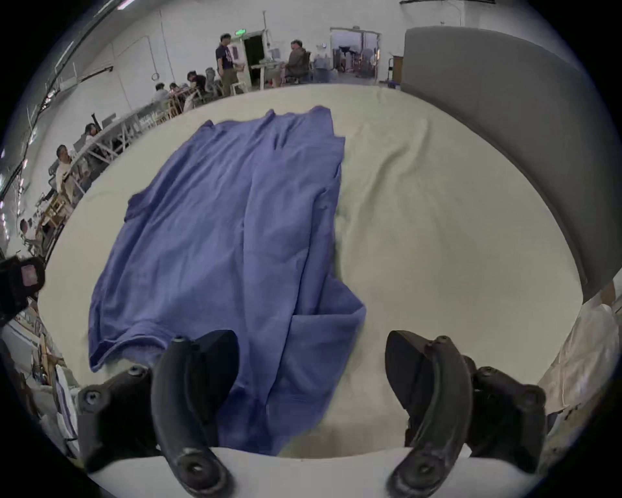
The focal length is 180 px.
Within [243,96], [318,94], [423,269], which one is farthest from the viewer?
[243,96]

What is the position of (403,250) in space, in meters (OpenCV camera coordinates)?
(0.088, 0.001, 0.161)

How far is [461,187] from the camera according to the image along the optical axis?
21.7cm

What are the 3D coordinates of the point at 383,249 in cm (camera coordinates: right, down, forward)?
(6.7, 0.0, 16.3)

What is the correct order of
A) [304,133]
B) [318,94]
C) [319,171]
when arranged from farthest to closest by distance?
1. [318,94]
2. [304,133]
3. [319,171]

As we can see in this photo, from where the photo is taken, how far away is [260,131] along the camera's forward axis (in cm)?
32.7

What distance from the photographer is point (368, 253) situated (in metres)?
0.162

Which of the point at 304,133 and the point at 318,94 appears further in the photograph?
the point at 318,94

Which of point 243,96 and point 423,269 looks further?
point 243,96

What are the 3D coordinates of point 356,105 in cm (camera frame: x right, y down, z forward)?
(15.1, -47.0, 47.1)

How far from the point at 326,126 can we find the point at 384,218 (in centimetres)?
26.4

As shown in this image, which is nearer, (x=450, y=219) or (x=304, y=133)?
(x=450, y=219)

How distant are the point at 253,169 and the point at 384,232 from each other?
207mm

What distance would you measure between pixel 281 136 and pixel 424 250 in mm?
300

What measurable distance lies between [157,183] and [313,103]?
0.532 m

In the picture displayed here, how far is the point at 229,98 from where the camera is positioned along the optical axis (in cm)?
85.3

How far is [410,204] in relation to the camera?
0.639ft

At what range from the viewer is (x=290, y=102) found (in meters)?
0.520

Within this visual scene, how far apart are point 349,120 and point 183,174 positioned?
389mm

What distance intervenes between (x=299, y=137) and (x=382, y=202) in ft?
0.686

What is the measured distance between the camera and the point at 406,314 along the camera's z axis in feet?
0.433

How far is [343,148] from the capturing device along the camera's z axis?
274 millimetres

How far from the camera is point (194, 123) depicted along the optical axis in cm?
53.6
